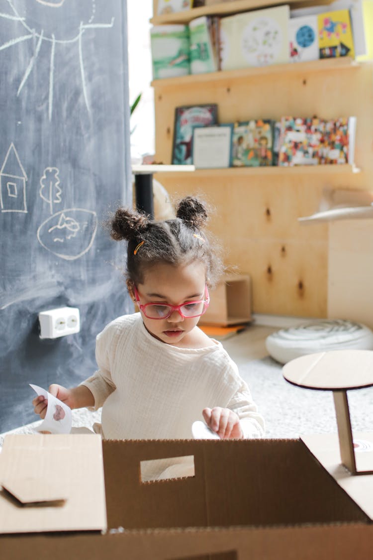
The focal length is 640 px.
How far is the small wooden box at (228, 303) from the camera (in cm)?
315.0
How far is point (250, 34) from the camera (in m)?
2.91
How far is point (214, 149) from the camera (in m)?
3.13
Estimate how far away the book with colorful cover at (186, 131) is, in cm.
322.9
